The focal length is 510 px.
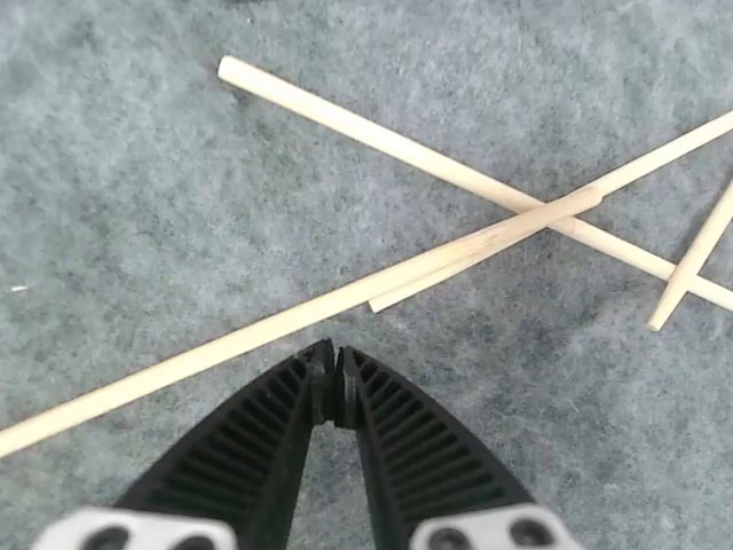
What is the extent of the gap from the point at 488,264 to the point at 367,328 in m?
0.041

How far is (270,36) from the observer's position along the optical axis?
13.4cm

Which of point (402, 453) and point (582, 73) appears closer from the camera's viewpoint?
point (402, 453)

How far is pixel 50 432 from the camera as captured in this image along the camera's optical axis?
12.4 cm

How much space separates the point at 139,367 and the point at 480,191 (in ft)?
0.338

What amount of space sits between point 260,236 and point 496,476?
0.083m

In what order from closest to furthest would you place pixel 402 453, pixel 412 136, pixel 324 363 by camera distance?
1. pixel 402 453
2. pixel 324 363
3. pixel 412 136

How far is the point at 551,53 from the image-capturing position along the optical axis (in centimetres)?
15.6

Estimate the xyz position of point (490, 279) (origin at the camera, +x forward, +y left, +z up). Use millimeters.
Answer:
(154, -34, -1)

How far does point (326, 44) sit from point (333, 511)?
12.7 cm

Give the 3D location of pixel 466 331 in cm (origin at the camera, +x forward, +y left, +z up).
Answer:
(15.2, -2.6, -1.7)

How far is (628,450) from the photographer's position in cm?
16.8

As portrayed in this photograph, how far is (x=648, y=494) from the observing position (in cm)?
17.2

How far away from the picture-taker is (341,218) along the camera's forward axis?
0.462 ft

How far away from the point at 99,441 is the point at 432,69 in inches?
5.16

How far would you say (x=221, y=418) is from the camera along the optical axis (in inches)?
3.83

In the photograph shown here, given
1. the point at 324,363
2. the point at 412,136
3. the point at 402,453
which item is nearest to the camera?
the point at 402,453

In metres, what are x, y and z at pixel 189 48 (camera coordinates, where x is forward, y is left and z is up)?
(0.128, 0.047, 0.056)

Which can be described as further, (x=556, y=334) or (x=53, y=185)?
(x=556, y=334)

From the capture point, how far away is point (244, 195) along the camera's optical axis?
0.134m

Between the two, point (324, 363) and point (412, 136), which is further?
point (412, 136)

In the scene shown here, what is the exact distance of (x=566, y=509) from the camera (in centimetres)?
16.4

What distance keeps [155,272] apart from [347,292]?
4.9 centimetres
